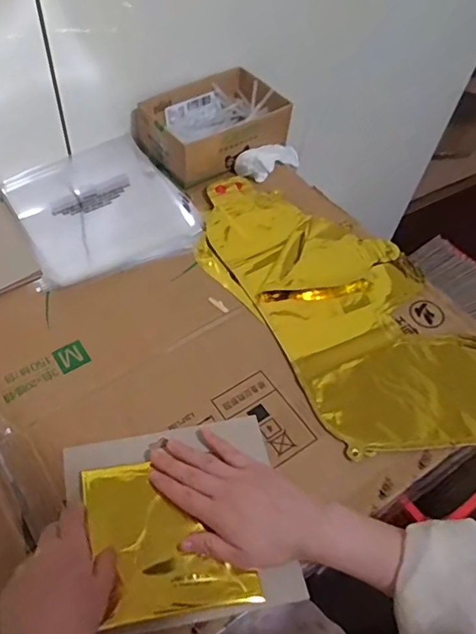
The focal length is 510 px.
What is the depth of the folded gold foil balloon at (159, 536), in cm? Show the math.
Opposite edges: (102, 623), (263, 601)
True size ≈ 14.4 cm
Apparent size = √((263 - 102)² + (623 - 601)²) = 162 px
Depth = focal length · true size / apparent size = 510 · 14.4 / 162 = 45.3 cm
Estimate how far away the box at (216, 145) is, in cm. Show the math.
Opposite edges: (145, 153), (281, 95)
True size ≈ 21.8 cm
Apparent size = √((281 - 145)² + (153 - 95)²) = 148 px
Depth = focal length · true size / apparent size = 510 · 21.8 / 148 = 75.1 cm
